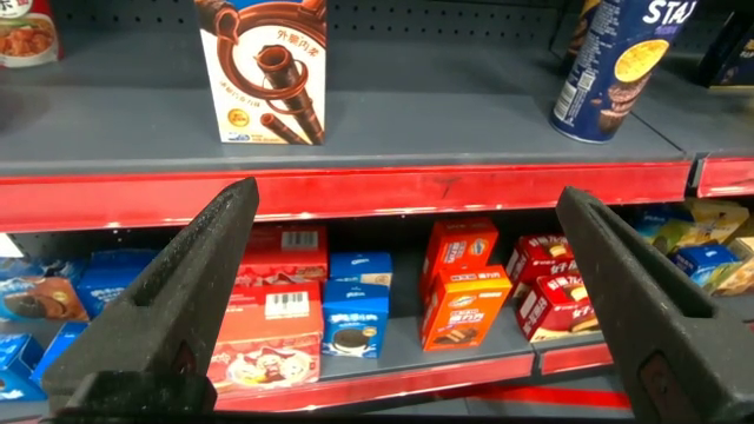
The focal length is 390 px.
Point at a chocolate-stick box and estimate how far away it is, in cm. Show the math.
Location: (262, 72)
Edges: (207, 72), (324, 72)
Size in pixels = 324 − 207 = 117 px
Actual size ≈ 8.5 cm
Distance = focal length × actual size / size in pixels = 390 × 8.5 / 117 = 28.3 cm
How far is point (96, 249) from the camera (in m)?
0.606
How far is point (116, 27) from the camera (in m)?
0.464
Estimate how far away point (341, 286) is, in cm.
57.3
